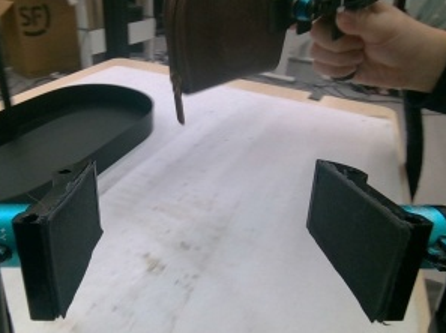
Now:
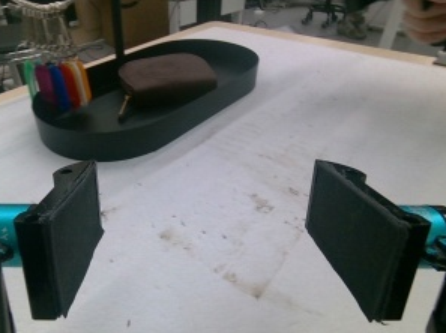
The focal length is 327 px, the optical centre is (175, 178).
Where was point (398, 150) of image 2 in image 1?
[279, 190]
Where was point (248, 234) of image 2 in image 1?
[139, 302]
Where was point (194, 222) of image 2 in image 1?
[83, 296]
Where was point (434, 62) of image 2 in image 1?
[309, 97]
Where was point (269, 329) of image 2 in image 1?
out of view
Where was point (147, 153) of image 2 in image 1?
hidden
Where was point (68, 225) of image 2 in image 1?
on the gripper
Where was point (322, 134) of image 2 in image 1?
[213, 179]
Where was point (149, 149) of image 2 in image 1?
hidden
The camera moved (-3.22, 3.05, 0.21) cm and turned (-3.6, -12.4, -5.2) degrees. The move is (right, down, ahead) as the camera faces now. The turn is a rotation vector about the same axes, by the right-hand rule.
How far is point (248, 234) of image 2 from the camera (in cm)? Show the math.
Match in image 1: (139, 302)
Lens distortion: small
Without the rotation = (139, 302) rotated by (3.6, 12.4, 5.2) degrees = (200, 278)
Disparity in x = 200 − 248 = -48 px
Pixels from centre = 200 − 175 = 25 px
Depth = (focal length × move right − pixels from centre × move ahead) ÷ disparity = (327 × (-3.22) − 25 × 0.21) ÷ (-48) = (-1052.94 − 5.25) ÷ (-48) = -1058.19 ÷ (-48) = 22.0 cm
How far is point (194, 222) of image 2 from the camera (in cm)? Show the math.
Match in image 1: (83, 296)
Lens distortion: small
Without the rotation = (83, 296) rotated by (3.6, 12.4, 5.2) degrees = (148, 264)
Disparity in x = 148 − 194 = -46 px
Pixels from centre = 148 − 175 = -27 px
Depth = (focal length × move right − pixels from centre × move ahead) ÷ disparity = (327 × (-3.22) − (-27) × 0.21) ÷ (-46) = (-1052.94 − (-5.67)) ÷ (-46) = -1047.27 ÷ (-46) = 22.8 cm
